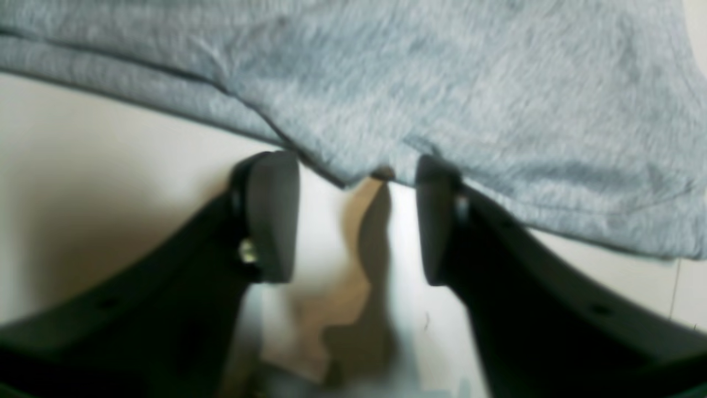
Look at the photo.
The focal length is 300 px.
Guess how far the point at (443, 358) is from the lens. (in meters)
0.136
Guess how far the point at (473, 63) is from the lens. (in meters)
0.137
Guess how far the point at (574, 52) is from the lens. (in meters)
0.152
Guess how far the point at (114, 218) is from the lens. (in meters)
0.113
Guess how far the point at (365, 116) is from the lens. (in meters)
0.128
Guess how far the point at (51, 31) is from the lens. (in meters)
0.109
